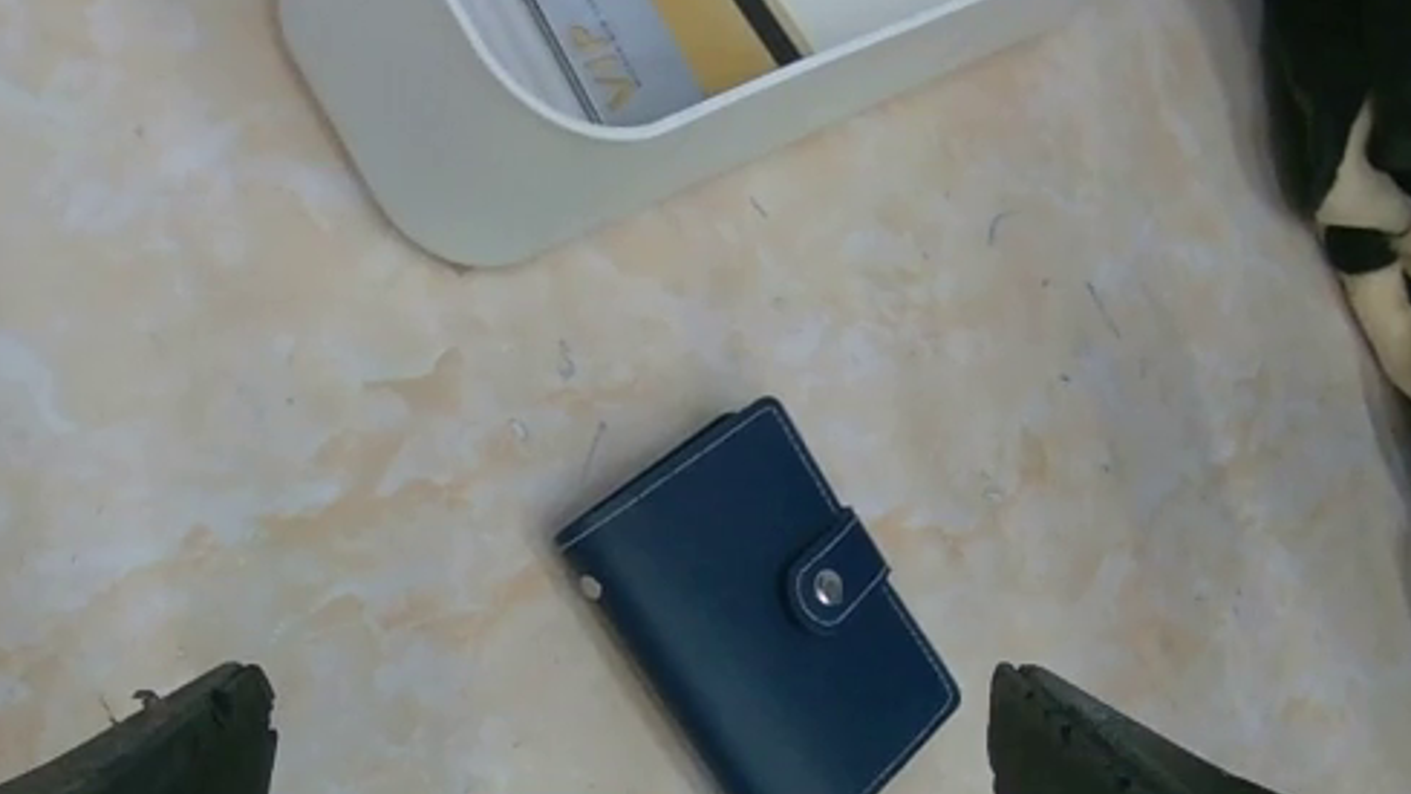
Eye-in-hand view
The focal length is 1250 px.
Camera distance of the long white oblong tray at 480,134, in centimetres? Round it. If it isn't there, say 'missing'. 27
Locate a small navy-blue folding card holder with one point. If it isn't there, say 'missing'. 760,627
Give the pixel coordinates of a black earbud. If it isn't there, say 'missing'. missing
